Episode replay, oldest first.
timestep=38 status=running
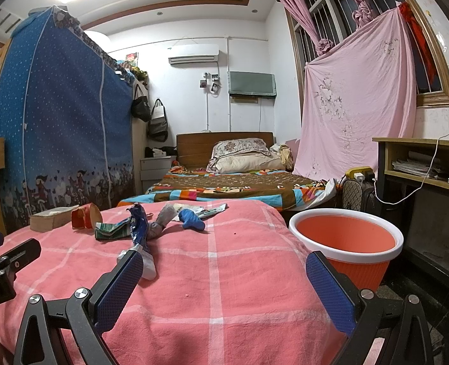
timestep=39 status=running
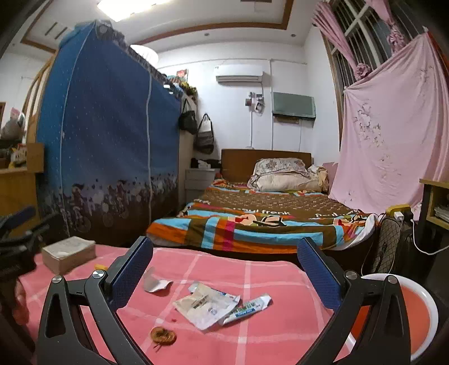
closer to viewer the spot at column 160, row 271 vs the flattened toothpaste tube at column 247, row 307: flattened toothpaste tube at column 247, row 307
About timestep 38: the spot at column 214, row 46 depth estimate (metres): 2.49
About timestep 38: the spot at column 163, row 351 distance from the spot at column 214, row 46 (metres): 3.27
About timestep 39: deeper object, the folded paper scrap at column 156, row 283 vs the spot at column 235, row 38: spot at column 235, row 38
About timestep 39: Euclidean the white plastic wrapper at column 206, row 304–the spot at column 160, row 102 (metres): 1.66
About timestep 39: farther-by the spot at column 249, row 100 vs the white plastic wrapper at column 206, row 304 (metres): 2.32
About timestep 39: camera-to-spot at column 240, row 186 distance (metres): 2.31
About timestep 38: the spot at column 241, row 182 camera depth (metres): 1.59
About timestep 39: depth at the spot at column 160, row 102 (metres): 1.42
